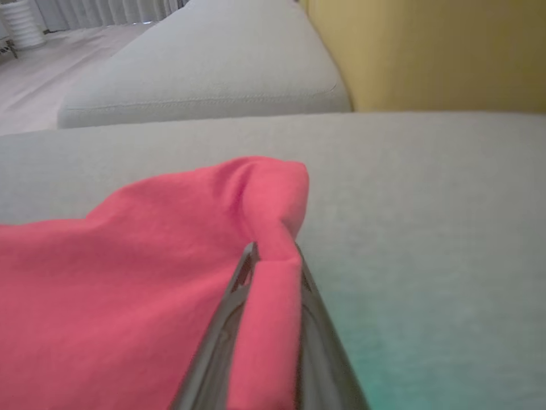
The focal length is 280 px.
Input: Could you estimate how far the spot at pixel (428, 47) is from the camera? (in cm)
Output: 39.1 cm
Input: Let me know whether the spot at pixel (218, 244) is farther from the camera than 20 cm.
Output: No
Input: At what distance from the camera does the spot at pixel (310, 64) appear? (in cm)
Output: 56.0 cm
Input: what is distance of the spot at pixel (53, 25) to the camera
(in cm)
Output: 312.8 cm
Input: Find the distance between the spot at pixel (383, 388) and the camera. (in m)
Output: 0.111 m
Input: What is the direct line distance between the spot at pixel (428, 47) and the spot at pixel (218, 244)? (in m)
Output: 0.430 m
